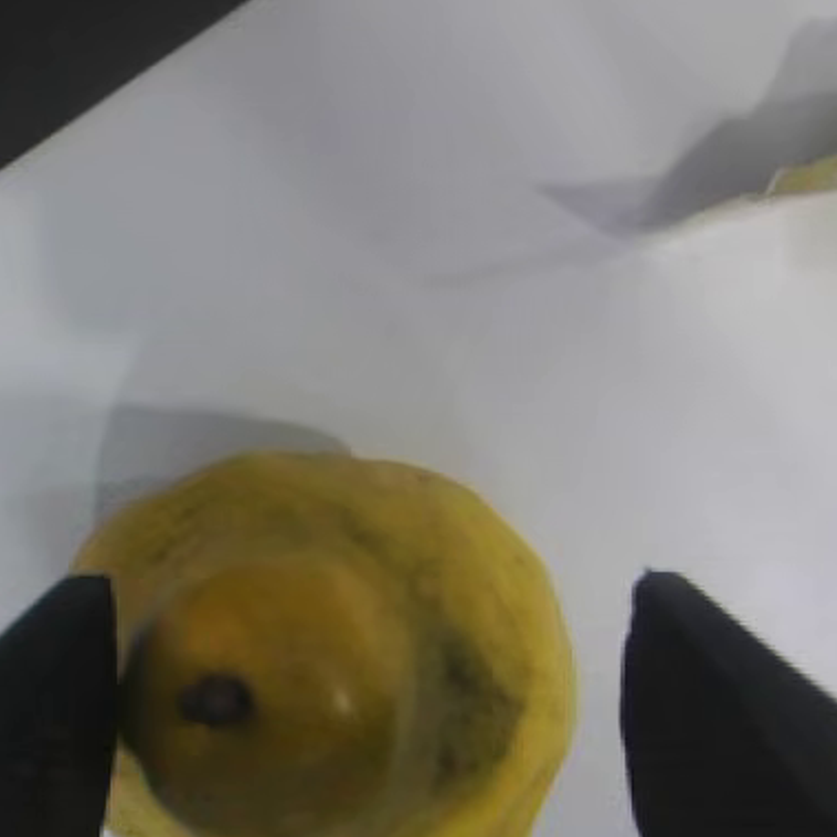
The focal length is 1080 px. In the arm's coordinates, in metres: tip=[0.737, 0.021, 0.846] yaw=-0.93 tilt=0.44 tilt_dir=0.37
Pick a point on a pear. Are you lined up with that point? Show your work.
Pear: at (352, 690)
Spot straight below the gripper: (373, 650)
Offset right in the picture ≈ -0.003 m
Offset up in the picture ≈ -0.001 m
Picture right, in the arm's axes = (cos(yaw), sin(yaw)) = (cos(-0.93), sin(-0.93)) = (0.598, -0.802)
Picture up, in the arm's axes = (-sin(yaw), cos(yaw)) = (0.802, 0.598)
Move = offset right * picture right + offset up * picture up = -0.003 * (0.598, -0.802) + (-0.001) * (0.802, 0.598) = (-0.003, 0.002) m
Target = tip + move = (0.737, 0.021) + (-0.003, 0.002) = (0.734, 0.023) m
Distance to move = sqrt((-0.003)^2 + 0.002^2) = 0.004 m
Lined up (within 0.02 m)? 0.004 < 0.02, so yes
